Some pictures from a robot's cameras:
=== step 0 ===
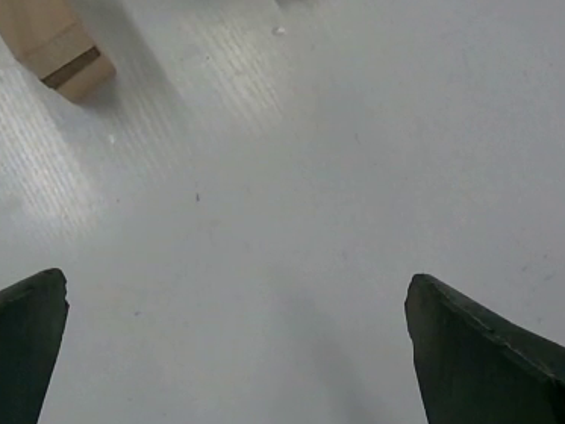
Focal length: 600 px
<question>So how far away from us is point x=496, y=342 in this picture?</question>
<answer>3.9 in</answer>
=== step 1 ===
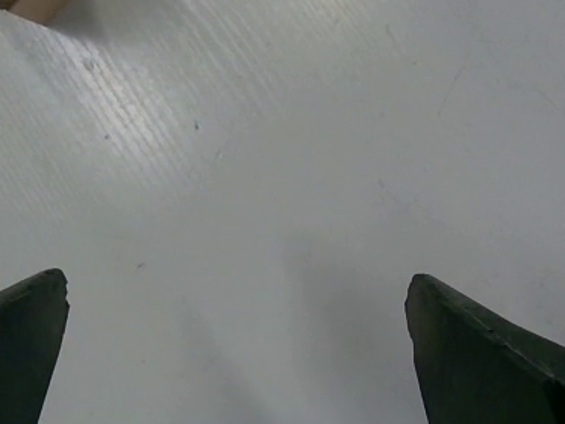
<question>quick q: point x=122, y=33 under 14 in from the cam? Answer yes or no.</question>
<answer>Yes</answer>
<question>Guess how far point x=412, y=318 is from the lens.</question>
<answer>5.7 in</answer>
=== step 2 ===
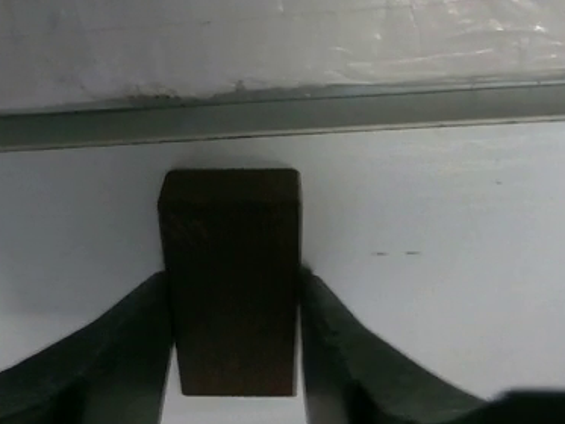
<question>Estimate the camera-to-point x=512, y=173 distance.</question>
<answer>5.2 in</answer>
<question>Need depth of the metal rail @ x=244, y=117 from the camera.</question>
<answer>4.9 in</answer>
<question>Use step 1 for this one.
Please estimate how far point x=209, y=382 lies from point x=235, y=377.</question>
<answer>0.5 in</answer>
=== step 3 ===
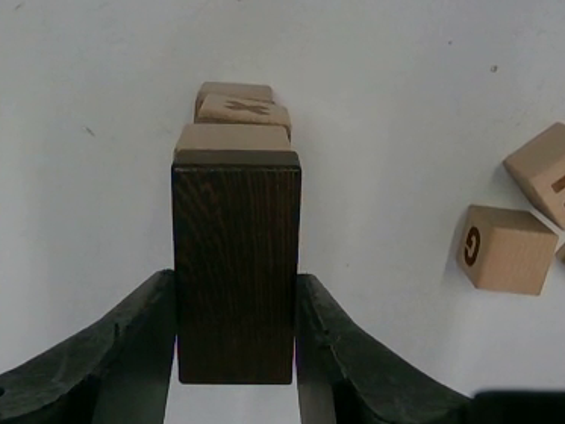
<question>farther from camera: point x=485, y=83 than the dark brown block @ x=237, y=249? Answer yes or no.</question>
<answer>Yes</answer>
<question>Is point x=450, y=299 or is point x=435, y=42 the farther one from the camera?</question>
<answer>Point x=450, y=299</answer>
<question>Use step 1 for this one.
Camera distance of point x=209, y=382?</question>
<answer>10.7 in</answer>
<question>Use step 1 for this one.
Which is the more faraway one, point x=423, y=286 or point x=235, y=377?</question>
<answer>Point x=235, y=377</answer>
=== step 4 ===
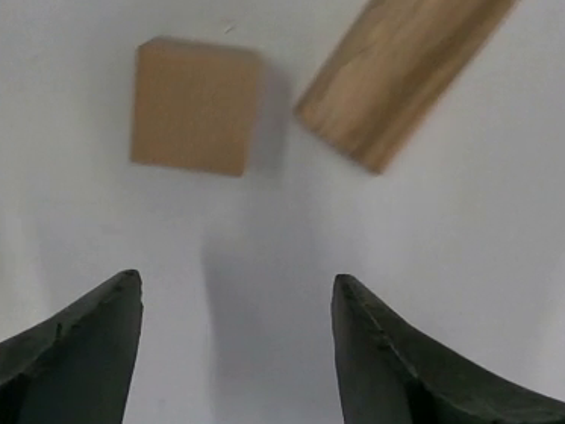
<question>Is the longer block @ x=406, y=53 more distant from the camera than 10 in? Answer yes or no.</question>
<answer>No</answer>
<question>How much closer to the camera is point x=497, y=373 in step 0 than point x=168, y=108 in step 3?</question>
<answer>6.6 in</answer>
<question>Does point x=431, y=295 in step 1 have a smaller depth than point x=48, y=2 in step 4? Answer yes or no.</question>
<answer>Yes</answer>
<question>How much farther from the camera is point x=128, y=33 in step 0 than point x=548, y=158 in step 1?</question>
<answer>2.8 in</answer>
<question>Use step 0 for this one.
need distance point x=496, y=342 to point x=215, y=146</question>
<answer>9.2 in</answer>
